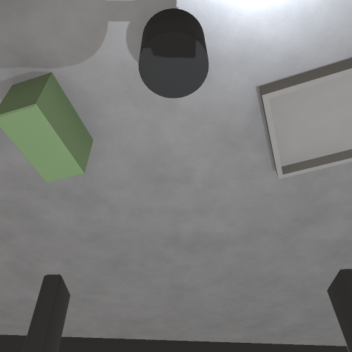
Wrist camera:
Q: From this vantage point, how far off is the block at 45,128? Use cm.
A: approx. 28.7 centimetres
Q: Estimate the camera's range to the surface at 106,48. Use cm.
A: approx. 29.5 centimetres
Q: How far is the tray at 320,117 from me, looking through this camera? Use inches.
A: approx. 13.6 inches
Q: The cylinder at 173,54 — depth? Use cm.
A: approx. 25.1 centimetres
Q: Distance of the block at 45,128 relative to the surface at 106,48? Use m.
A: approx. 0.087 metres
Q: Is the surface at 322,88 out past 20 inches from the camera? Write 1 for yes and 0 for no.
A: 0
